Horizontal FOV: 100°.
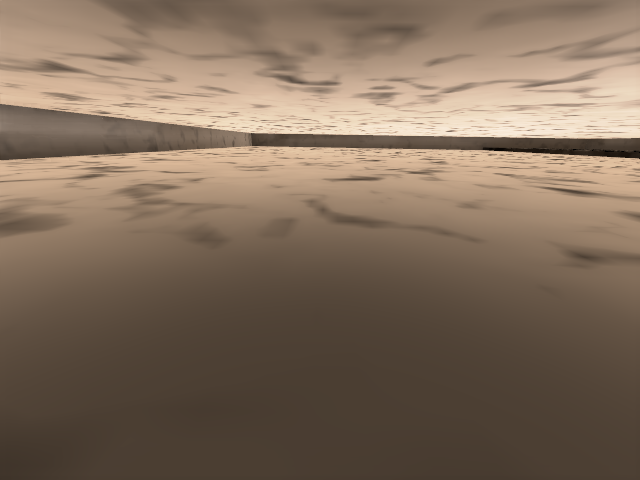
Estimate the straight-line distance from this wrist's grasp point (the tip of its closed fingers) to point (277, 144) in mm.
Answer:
945

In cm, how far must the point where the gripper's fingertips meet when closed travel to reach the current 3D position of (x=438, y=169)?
14.3

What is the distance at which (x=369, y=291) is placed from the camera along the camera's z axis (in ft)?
0.121

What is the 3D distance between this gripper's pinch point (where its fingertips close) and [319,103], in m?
0.126

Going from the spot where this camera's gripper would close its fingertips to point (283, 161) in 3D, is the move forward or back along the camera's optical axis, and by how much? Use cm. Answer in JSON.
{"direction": "forward", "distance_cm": 13.9}

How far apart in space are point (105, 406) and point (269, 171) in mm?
171

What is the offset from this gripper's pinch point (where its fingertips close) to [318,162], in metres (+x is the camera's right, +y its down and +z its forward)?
(0.000, -0.088, 0.134)

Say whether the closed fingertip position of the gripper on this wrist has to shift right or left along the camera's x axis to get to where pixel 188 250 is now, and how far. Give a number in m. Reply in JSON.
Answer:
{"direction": "left", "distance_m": 0.023}

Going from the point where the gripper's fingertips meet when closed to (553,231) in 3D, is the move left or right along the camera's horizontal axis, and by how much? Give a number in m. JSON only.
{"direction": "right", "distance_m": 0.057}

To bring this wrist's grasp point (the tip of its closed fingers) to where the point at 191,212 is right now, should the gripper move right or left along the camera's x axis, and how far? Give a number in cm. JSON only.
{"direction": "left", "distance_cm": 3.5}

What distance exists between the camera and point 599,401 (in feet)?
0.071

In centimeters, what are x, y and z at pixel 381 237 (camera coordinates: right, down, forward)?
(1.3, -0.1, 5.8)

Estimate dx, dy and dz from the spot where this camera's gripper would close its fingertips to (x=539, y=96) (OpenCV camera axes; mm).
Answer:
(124, -92, 19)

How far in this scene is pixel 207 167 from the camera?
0.200 metres

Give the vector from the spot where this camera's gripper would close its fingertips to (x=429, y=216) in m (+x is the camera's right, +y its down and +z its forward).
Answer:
(0.032, -0.019, -0.057)

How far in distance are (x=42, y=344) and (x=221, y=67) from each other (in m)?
0.108

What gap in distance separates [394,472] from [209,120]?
17.29 inches

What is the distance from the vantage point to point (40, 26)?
0.067 m

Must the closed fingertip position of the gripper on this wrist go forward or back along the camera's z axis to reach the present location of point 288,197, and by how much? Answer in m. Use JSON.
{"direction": "back", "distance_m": 0.034}

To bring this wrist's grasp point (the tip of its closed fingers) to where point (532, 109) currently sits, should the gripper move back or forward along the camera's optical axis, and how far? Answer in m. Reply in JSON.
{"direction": "forward", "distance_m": 0.075}
